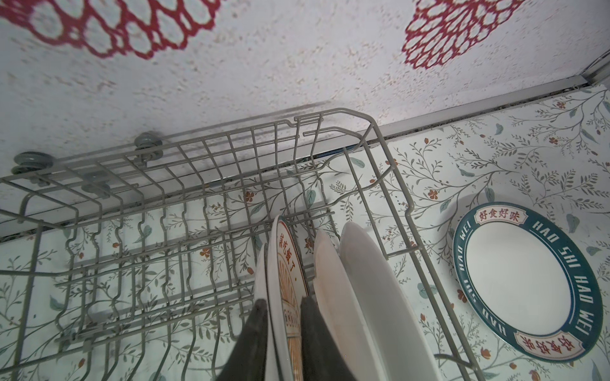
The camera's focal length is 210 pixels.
Operator: If I'm looking through this camera, how far away is the spot at pixel x=517, y=336?
A) 402 millimeters B) 255 millimeters
Robot: B) 255 millimeters
Operator: Straight-line distance, the spot at pixel x=200, y=304 to the spot at pixel x=146, y=57?
A) 260 millimeters B) 63 millimeters C) 162 millimeters D) 101 millimeters
Robot: A) 260 millimeters
Operator: I'm wondering how far the spot at pixel x=325, y=186 is from the spot at pixel x=517, y=336.
A) 284 millimeters B) 1303 millimeters C) 2789 millimeters D) 609 millimeters
Robot: A) 284 millimeters
Operator: For this image, is the camera closer to the spot at pixel x=181, y=280 or not, when compared with the spot at pixel x=325, y=186?
A) No B) Yes
Robot: B) Yes
Operator: How far apart, point to point, are the spot at pixel x=79, y=228 and the spot at pixel x=380, y=218?
A) 213 millimeters B) 430 millimeters C) 52 millimeters D) 106 millimeters
Robot: B) 430 millimeters
Operator: How far away does the spot at pixel x=146, y=57 sit from the point where this was shot?
A) 195 millimeters B) 100 millimeters
Robot: A) 195 millimeters
